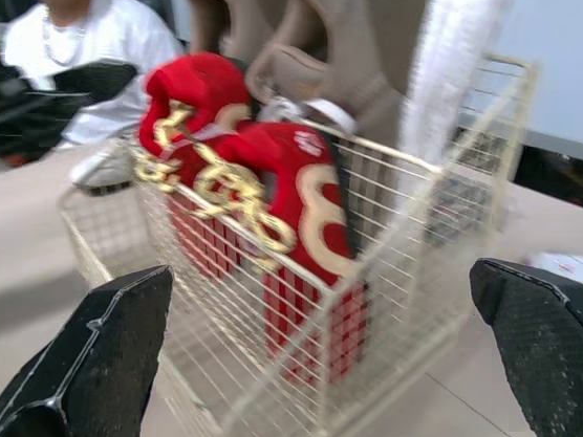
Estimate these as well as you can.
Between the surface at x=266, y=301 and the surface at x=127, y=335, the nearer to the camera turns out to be the surface at x=127, y=335.
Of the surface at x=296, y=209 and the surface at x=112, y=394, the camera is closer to the surface at x=112, y=394.
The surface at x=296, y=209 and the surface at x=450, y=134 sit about 3.5 inches from each other.
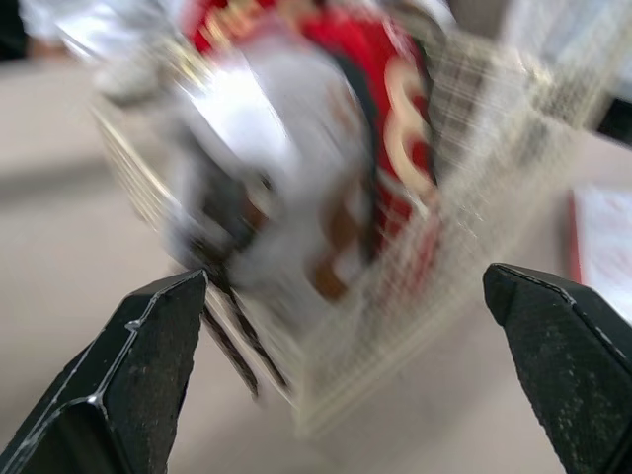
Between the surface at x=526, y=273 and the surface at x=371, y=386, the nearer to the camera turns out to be the surface at x=526, y=273.
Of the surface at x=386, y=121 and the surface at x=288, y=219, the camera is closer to the surface at x=288, y=219.
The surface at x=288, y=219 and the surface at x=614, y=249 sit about 12.5 inches from each other.
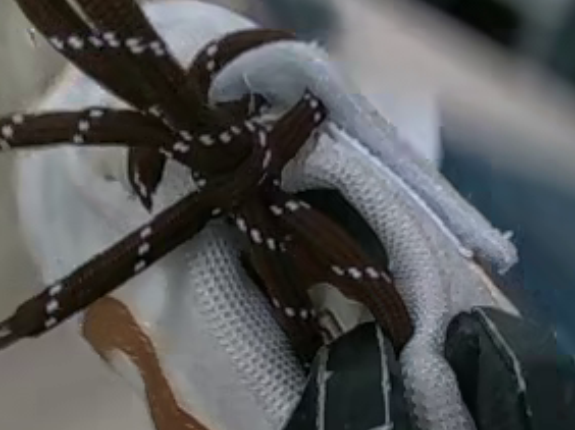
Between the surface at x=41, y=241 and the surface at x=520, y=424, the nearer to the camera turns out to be the surface at x=520, y=424.
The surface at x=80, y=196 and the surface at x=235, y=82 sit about 1.1 inches from each other.
